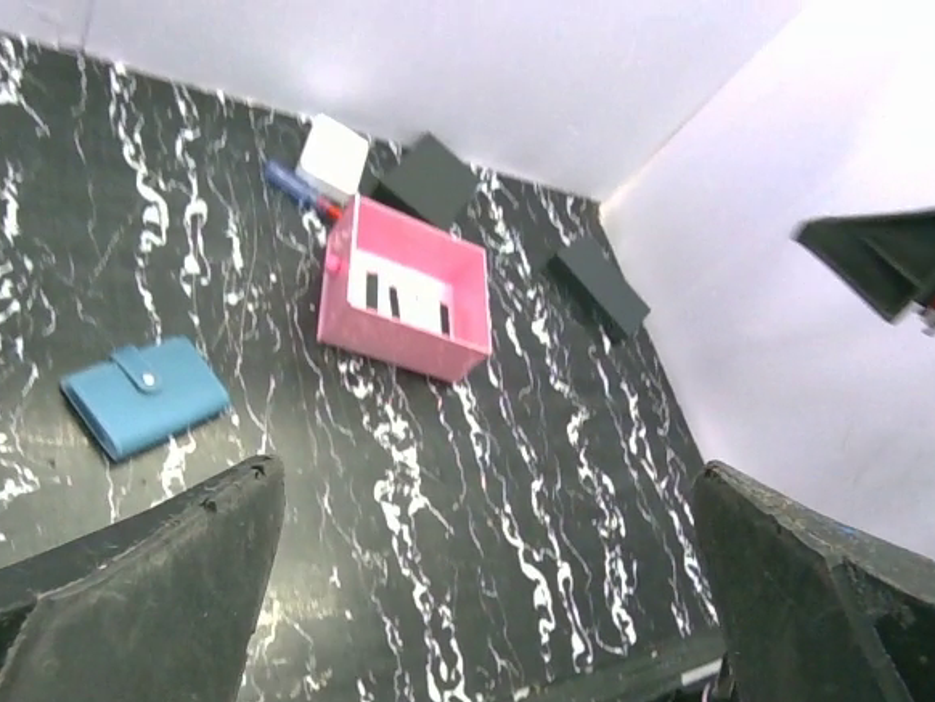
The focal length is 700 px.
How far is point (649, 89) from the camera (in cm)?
100.4
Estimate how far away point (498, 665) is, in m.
0.649
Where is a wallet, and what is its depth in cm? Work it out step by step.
Position in the image: (151, 392)
Opposite edges: (85, 424), (206, 361)
Span in pixels = √((206 − 85)² + (424 − 361)²) = 136 px
Actual span ≈ 10.8 cm
Depth = focal length × actual span ÷ span in pixels = 700 × 10.8 ÷ 136 = 55.6 cm
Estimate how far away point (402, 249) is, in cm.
80.0
